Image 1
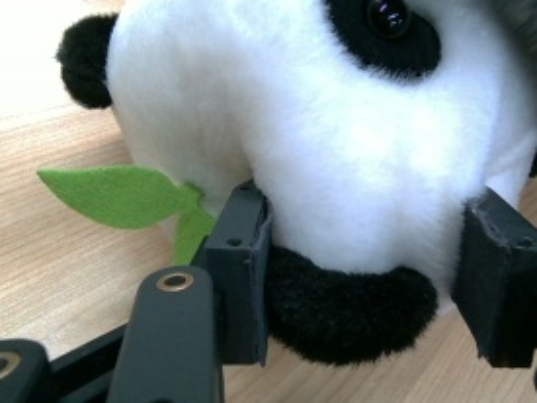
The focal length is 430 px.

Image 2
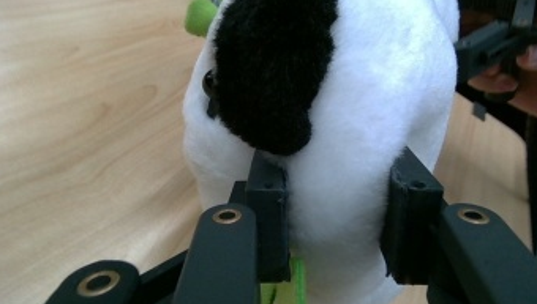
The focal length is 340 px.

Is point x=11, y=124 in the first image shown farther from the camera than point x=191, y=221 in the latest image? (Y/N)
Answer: N
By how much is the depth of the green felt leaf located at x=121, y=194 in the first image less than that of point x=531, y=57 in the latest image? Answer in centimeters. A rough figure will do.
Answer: 10
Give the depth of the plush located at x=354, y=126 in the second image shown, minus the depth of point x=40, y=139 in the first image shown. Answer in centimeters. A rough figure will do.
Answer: -8
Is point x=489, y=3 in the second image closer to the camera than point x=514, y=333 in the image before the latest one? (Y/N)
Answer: N
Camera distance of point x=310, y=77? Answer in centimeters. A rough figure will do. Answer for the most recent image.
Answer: 9
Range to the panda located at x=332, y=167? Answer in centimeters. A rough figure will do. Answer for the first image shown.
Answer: 8
